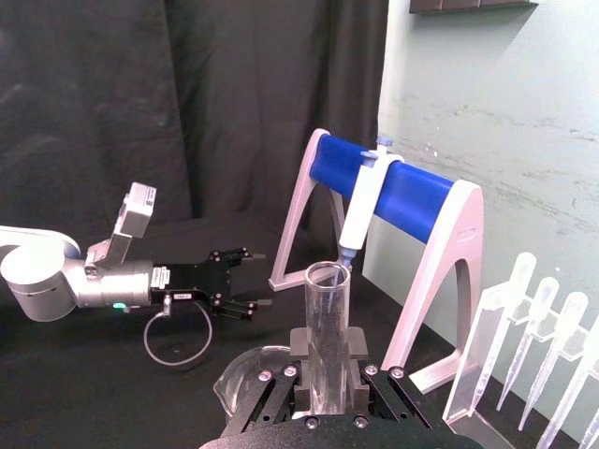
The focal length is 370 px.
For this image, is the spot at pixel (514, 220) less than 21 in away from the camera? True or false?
false
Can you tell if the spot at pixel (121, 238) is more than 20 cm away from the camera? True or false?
true
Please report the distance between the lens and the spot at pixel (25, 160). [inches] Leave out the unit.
27.3
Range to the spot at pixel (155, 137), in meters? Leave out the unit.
0.775
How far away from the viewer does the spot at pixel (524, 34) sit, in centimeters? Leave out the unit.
64.5
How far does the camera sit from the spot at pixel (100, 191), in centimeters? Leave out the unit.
77.5
